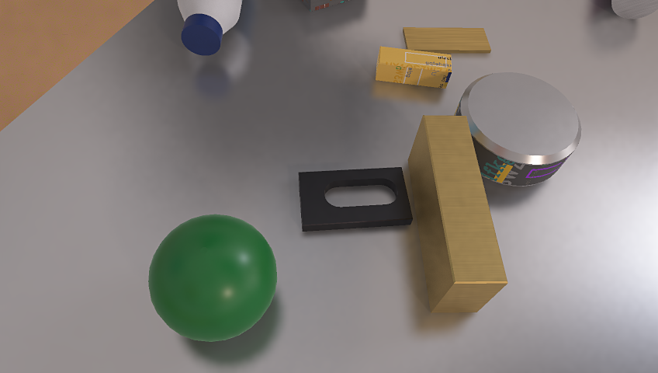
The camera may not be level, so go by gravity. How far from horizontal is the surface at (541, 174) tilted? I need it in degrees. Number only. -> 90
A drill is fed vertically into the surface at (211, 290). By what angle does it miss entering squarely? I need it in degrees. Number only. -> 36
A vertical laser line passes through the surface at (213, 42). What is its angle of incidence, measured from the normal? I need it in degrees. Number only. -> 90
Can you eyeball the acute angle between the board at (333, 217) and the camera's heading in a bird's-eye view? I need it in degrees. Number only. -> 80
